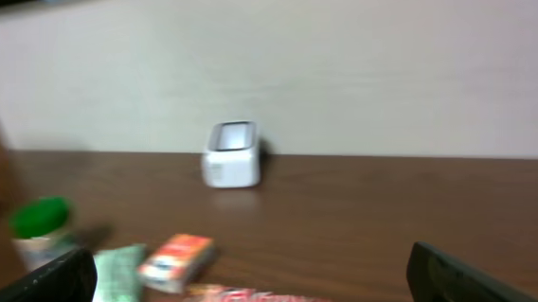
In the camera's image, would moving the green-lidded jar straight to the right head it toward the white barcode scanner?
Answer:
yes
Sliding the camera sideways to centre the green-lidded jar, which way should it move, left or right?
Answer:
left
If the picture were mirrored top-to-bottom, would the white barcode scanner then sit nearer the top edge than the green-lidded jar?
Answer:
no
